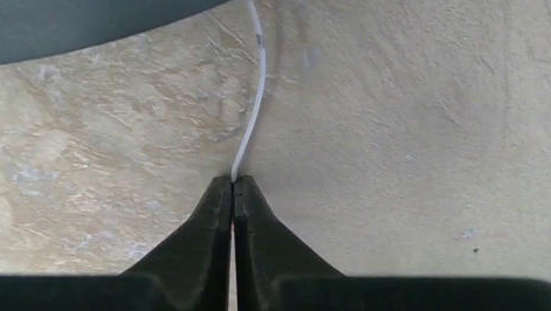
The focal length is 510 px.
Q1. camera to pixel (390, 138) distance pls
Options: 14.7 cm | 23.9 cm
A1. 14.7 cm

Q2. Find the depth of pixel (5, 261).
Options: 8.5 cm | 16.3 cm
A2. 16.3 cm

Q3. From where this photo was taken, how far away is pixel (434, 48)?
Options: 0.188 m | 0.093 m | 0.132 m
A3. 0.132 m

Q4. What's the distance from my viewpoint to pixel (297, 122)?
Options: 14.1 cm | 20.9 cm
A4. 14.1 cm

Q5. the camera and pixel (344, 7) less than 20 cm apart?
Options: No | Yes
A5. Yes

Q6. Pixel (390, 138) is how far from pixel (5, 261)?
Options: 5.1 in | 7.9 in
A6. 5.1 in

